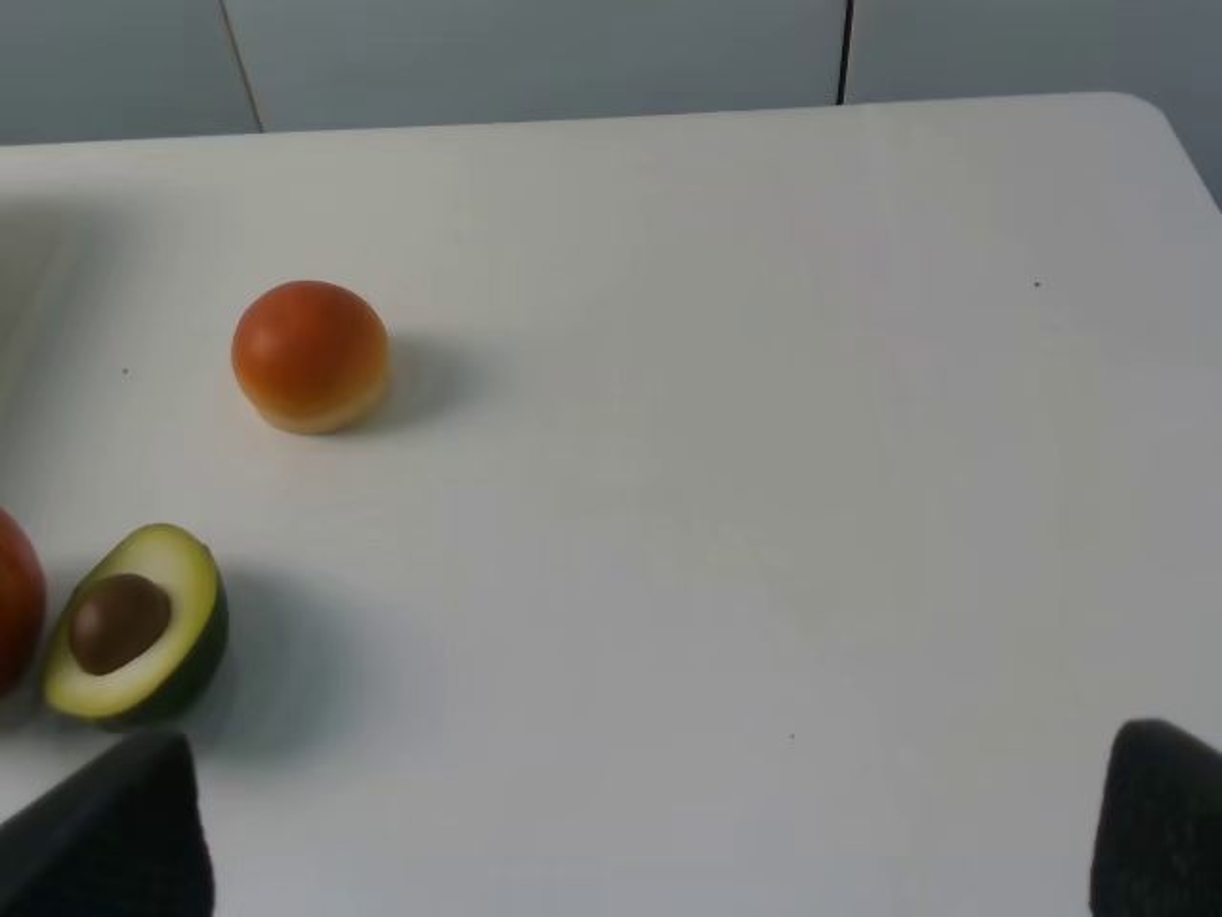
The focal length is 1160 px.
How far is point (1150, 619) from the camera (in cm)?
42.5
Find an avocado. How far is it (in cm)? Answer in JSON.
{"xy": [188, 644], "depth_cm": 38.5}
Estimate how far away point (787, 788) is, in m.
0.388
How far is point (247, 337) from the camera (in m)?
0.472
